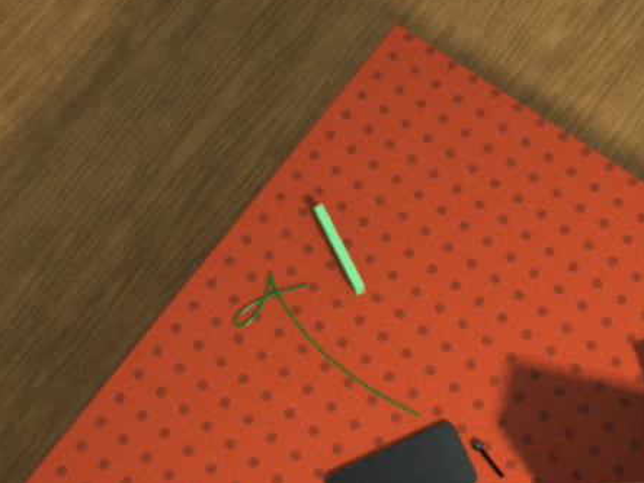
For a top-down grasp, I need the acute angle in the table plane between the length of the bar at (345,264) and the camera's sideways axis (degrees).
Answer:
64
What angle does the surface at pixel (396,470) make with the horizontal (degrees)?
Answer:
0
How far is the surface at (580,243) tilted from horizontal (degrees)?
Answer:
0
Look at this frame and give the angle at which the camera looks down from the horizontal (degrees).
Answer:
72
